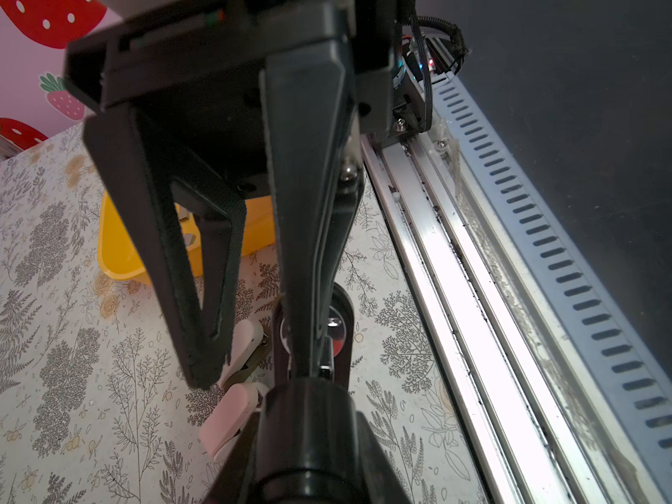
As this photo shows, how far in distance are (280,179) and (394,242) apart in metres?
0.241

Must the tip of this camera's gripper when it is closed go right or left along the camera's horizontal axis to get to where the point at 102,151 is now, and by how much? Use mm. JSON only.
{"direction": "left", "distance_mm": 54}

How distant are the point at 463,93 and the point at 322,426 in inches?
14.94

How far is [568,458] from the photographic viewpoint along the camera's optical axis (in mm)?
205

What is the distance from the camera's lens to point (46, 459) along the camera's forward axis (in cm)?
26.6

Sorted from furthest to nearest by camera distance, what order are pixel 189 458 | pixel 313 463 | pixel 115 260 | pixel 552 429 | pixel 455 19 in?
pixel 455 19
pixel 115 260
pixel 189 458
pixel 552 429
pixel 313 463

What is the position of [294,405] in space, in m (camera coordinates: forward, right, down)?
(0.072, -0.011, 0.038)

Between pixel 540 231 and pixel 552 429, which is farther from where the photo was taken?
pixel 540 231

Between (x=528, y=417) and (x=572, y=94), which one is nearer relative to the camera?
(x=528, y=417)

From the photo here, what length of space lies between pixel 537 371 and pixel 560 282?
72mm

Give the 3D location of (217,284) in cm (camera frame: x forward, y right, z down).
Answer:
(10.3, -4.6, 1.2)

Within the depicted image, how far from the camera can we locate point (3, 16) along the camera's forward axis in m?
0.433

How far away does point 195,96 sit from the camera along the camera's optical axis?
7.5 centimetres

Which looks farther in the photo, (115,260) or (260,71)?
(115,260)

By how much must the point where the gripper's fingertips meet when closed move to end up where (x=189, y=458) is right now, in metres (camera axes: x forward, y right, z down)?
(0.152, -0.127, 0.126)

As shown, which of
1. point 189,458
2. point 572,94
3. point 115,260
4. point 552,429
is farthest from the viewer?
point 572,94

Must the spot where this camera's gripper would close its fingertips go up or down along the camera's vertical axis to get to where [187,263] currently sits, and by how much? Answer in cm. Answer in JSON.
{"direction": "up", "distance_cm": 5.1}

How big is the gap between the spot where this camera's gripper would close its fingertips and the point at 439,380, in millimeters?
178

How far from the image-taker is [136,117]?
2.83 inches

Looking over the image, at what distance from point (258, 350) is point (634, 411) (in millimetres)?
282

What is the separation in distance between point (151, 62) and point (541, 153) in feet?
1.108

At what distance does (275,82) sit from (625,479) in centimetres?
29.3

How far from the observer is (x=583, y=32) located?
0.349 m

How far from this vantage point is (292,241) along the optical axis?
0.072 meters

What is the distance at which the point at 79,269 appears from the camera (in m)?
0.369

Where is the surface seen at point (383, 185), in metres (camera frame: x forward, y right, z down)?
(0.321, 0.050, -0.067)

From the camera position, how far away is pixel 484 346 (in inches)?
9.48
